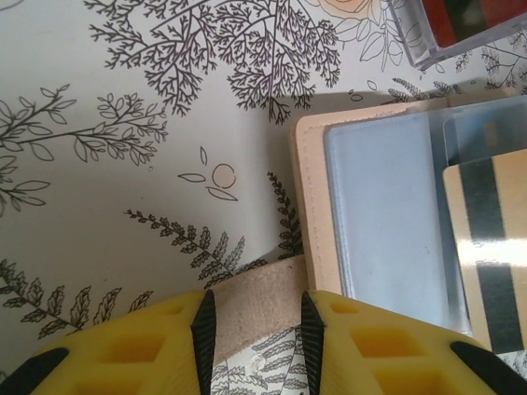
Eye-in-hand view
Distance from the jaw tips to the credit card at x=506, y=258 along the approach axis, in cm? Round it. 5 centimetres
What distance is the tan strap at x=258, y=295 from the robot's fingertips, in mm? 17 millimetres
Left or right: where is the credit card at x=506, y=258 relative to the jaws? right
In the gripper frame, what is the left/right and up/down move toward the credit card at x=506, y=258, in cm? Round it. right by 10 centimetres / down by 2 centimetres
